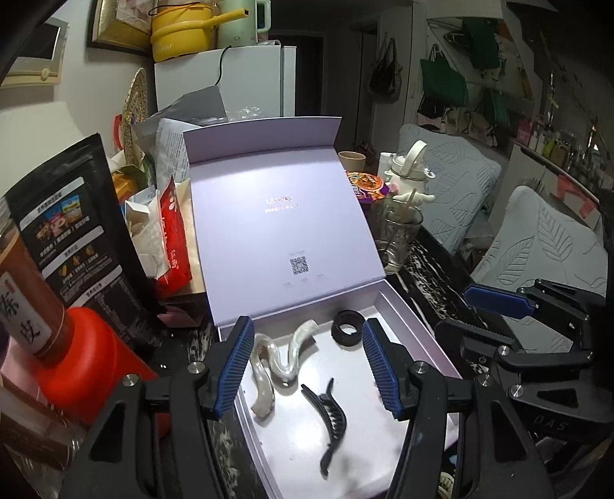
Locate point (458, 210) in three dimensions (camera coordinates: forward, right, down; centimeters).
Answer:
(58.5, 45.3, -14.8)

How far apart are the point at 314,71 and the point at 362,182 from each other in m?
3.469

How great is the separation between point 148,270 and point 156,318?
0.228 ft

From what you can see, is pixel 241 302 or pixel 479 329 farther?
pixel 241 302

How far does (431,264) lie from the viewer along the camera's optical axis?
41.5 centimetres

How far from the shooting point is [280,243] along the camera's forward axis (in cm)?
27.8

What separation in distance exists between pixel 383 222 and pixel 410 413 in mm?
299

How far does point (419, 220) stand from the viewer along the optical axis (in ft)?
1.116

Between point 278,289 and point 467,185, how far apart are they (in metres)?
0.634

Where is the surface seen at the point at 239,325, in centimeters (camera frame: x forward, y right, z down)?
(10.7, -3.2, 3.1)

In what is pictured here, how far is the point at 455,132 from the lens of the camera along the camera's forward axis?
1568mm

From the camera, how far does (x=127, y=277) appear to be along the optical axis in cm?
20.4

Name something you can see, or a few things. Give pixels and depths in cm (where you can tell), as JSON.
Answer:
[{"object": "red-lidded jar", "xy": [58, 346]}, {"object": "black ring", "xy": [347, 328]}, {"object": "open lavender box", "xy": [413, 324], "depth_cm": 26.2}, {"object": "black pouch", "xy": [73, 230]}]

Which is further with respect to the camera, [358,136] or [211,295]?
[358,136]

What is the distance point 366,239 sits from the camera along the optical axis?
12.16 inches

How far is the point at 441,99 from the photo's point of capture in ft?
4.039

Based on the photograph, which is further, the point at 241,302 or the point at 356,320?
the point at 356,320

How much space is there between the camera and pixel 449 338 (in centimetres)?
11.7
